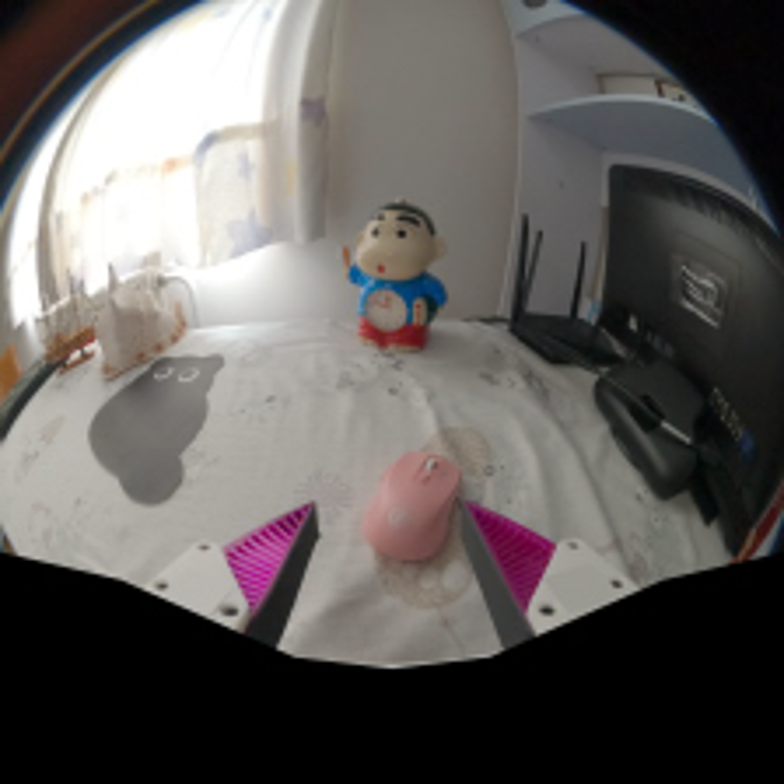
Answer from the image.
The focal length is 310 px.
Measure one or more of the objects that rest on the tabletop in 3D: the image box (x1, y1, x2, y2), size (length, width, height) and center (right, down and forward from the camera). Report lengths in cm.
1. pink computer mouse: [364, 452, 462, 560]; [9.1, 6.0, 3.3]; [1.9, 9.1, 23.4] cm

